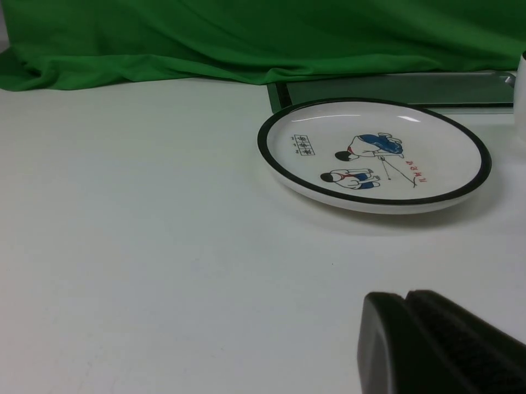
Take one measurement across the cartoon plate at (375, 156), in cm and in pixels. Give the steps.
Physical size ≈ 18.2 cm
Edges: (257, 142), (490, 170)
Size in the image = sqrt((490 - 257)^2 + (170 - 142)^2) = 235 px
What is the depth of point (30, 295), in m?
0.316
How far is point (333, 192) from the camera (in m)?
0.363
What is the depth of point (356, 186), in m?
0.399
